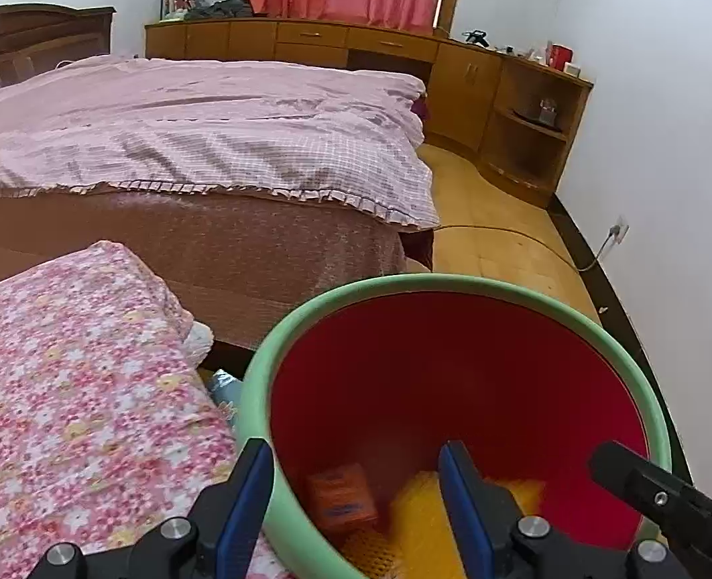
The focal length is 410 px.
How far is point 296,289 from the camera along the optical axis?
709 mm

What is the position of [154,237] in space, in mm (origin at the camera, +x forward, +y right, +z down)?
(691, -368, -103)

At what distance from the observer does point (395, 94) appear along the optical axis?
1410 mm

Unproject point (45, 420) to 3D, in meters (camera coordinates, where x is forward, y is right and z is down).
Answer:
(0.168, -0.169, 0.064)

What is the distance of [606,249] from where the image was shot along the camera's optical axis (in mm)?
1443

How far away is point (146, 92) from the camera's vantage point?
4.028ft

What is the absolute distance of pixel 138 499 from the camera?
0.481 feet

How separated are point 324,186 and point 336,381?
44.3 centimetres

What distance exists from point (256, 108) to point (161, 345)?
90.4 cm

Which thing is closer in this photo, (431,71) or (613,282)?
(613,282)

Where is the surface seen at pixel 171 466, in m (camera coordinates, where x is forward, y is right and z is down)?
(0.162, -0.085, 0.078)

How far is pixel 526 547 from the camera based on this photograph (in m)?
0.062

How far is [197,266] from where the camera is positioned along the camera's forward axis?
0.710m

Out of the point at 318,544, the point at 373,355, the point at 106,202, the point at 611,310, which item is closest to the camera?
the point at 318,544

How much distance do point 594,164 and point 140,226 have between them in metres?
1.849

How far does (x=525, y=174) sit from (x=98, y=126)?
7.182 feet

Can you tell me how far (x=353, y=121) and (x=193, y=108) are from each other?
507mm

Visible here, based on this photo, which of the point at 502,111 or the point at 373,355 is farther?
the point at 502,111

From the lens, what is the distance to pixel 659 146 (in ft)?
3.666

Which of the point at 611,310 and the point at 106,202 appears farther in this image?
the point at 611,310

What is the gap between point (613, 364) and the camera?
0.767ft

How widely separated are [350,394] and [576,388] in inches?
6.57

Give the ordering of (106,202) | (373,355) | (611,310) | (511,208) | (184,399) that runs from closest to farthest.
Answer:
(184,399) → (373,355) → (106,202) → (611,310) → (511,208)
